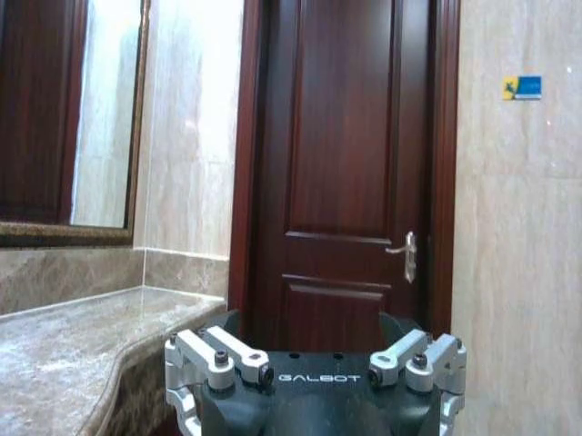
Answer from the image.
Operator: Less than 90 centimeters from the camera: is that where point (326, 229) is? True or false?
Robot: False
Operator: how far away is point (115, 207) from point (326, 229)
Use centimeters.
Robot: 87.7 centimeters
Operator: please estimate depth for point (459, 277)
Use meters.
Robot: 1.016 meters
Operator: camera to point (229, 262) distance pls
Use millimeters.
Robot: 1134 millimeters
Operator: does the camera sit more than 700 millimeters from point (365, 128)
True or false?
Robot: True
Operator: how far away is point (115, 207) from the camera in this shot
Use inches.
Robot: 47.9 inches
